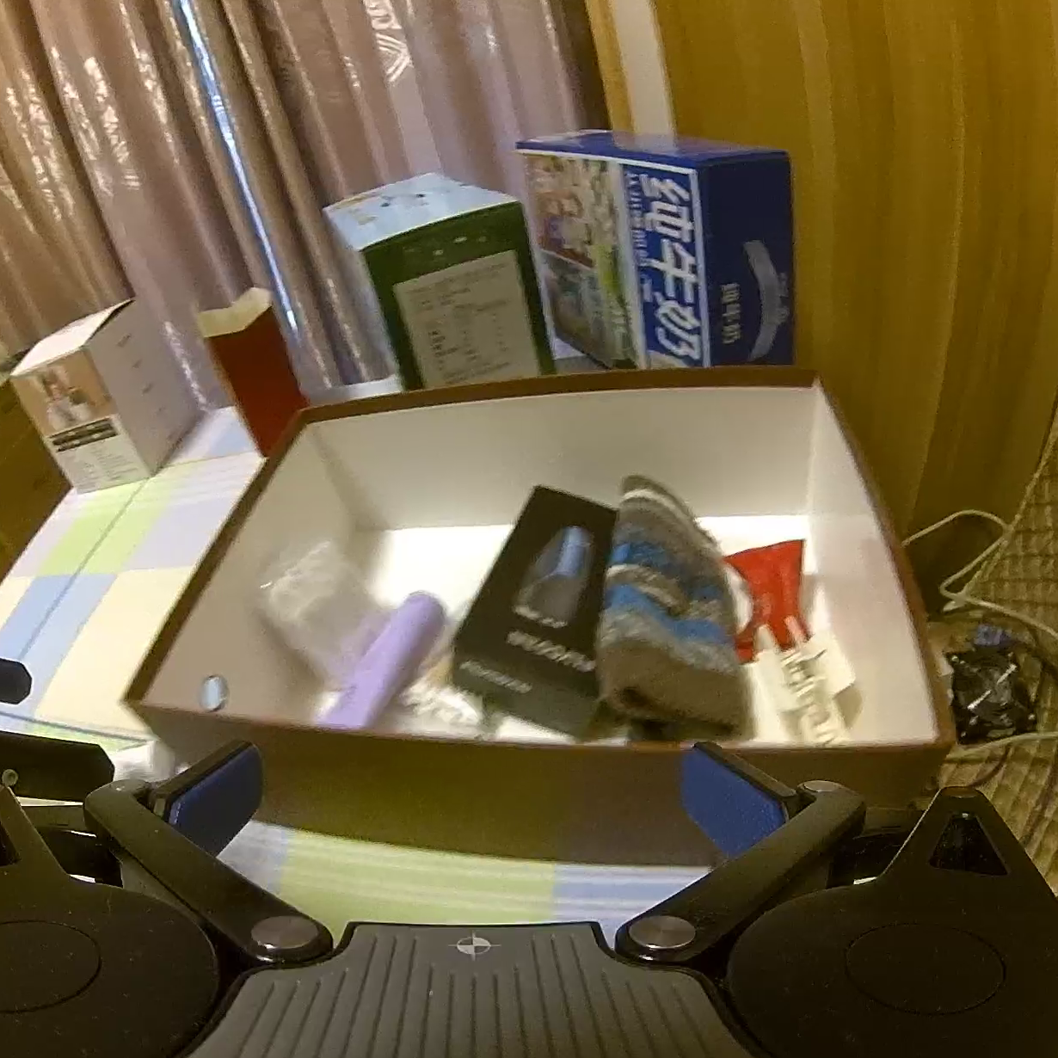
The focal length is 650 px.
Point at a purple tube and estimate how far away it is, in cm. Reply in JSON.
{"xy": [414, 628], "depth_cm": 37.9}
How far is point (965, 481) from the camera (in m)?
0.641
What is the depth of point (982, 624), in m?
0.622
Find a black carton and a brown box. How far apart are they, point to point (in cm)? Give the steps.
Black carton: pixel (528, 632), depth ≈ 32.3 cm
Brown box: pixel (419, 484), depth ≈ 45.0 cm
Gap in the image plane ≈ 11.6 cm
Depth gap = 45.0 - 32.3 = 12.7 cm
Distance = √(gap in the image plane² + depth gap²) = √(11.6² + 12.7²) = 17.2 cm
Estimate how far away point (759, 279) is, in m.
0.383
